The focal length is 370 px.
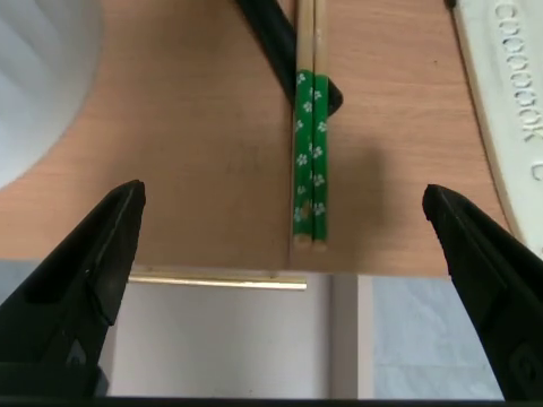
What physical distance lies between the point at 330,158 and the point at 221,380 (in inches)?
17.93

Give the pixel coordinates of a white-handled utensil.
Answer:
(527, 124)

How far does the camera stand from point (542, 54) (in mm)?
190

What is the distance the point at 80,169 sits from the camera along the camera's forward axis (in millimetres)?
178

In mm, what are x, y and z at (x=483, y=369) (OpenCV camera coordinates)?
(516, 404, 914)

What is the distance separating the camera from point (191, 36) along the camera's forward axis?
20.1 centimetres

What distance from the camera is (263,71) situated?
0.659ft

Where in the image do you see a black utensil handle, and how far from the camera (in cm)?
(267, 41), 19.3 cm

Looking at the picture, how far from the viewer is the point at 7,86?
138 millimetres

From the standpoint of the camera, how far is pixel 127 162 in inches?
7.14

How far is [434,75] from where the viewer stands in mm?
196

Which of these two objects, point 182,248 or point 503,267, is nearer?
point 503,267

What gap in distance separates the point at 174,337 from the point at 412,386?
0.656 metres

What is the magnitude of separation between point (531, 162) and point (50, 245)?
9.16 inches

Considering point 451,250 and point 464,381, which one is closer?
point 451,250

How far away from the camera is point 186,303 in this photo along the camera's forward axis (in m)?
0.553

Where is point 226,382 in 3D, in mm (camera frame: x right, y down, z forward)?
(-65, 260, 534)

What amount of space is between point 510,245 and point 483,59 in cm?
13.4

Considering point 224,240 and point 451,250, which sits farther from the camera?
point 224,240
